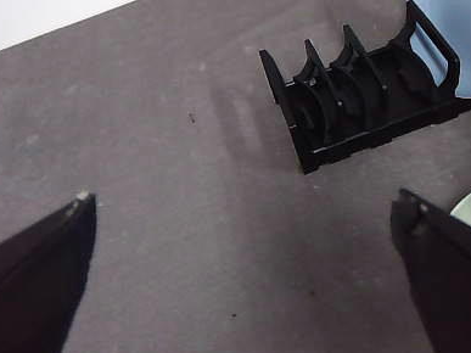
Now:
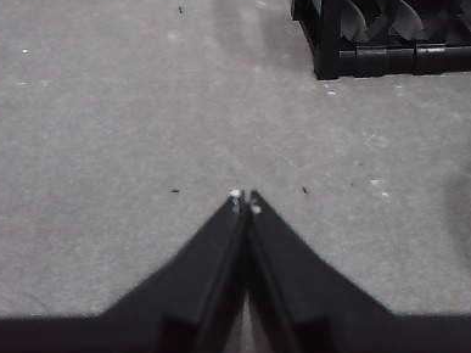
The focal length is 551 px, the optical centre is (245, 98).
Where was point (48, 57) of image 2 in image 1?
[118, 207]
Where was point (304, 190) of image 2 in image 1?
[312, 293]
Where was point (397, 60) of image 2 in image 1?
[357, 141]
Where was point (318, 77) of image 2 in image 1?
[304, 172]
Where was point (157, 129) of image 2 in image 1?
[209, 261]
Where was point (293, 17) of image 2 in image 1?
[276, 101]
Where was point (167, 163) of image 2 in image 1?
[223, 292]
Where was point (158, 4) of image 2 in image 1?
[174, 115]
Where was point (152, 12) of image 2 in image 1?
[173, 128]
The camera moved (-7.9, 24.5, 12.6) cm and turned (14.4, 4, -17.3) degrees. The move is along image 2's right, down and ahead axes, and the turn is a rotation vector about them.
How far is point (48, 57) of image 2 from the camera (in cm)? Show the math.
In image 1: (118, 207)
Lens distortion: small
With the camera's turn undone = (118, 207) rotated by (-14.4, -4, 17.3) degrees = (14, 309)
Parallax in y = 309 - 57 = 252 px
Pixels from centre = 309 - 98 = 211 px
Depth = (focal length · move down - pixels from centre · move ahead) / parallax = (551 · 24.5 - 211 · 12.6) / 252 = (13499.5 - 2658.6) / 252 = 10840.9 / 252 = 43.0 cm
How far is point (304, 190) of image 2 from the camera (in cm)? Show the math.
In image 1: (312, 293)
Lens distortion: small
With the camera's turn undone = (312, 293) rotated by (-14.4, -4, 17.3) degrees = (188, 473)
Parallax in y = 473 - 190 = 283 px
Pixels from centre = 473 - 98 = 375 px
Depth = (focal length · move down - pixels from centre · move ahead) / parallax = (551 · 24.5 - 375 · 12.6) / 283 = (13499.5 - 4725) / 283 = 8774.5 / 283 = 31.0 cm
